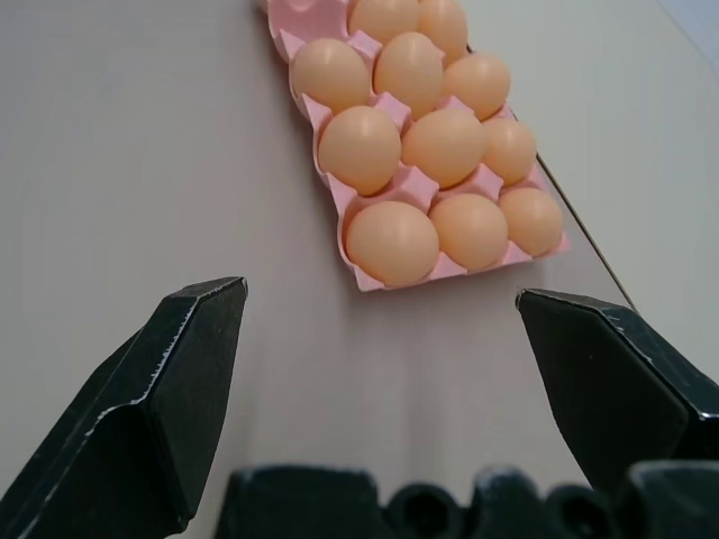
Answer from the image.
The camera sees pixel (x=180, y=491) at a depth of six centimetres.
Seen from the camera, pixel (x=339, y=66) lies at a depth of twenty-two centimetres.
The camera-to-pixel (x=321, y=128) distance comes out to twenty-one centimetres.
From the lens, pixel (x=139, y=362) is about six centimetres away.
